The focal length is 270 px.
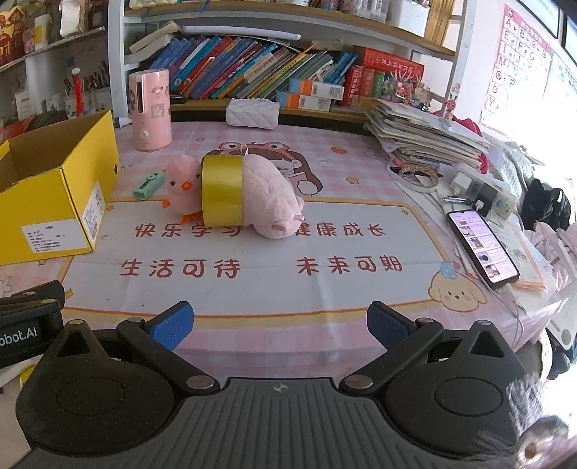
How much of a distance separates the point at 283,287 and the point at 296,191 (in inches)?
7.30

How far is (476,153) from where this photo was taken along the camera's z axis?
18.59 inches

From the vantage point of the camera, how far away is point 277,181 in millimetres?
284

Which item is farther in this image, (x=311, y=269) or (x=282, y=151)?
(x=282, y=151)

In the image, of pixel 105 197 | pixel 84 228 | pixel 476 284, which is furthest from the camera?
pixel 105 197

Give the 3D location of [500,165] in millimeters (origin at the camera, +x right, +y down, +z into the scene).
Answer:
(537, -181, 469)

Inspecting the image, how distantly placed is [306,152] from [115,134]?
0.464 metres

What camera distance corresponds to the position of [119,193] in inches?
14.19

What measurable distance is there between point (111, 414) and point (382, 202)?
0.436 meters

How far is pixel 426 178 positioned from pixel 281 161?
0.310 meters

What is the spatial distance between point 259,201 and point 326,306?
0.126m

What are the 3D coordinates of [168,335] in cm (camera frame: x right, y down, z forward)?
(-4.3, 3.8, 9.5)

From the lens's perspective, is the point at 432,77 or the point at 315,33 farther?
the point at 432,77

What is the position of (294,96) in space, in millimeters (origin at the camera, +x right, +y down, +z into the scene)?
(42, -374, 633)

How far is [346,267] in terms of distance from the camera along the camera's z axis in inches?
11.79

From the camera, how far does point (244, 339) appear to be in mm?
222

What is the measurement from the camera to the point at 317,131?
0.639 meters

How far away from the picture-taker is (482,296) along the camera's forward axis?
28.0 cm

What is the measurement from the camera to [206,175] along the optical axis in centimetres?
26.4

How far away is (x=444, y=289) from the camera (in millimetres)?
286

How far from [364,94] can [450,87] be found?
274 millimetres

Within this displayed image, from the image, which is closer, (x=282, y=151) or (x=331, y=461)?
(x=331, y=461)

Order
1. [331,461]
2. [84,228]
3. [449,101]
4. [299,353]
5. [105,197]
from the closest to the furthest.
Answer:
[331,461]
[299,353]
[84,228]
[105,197]
[449,101]
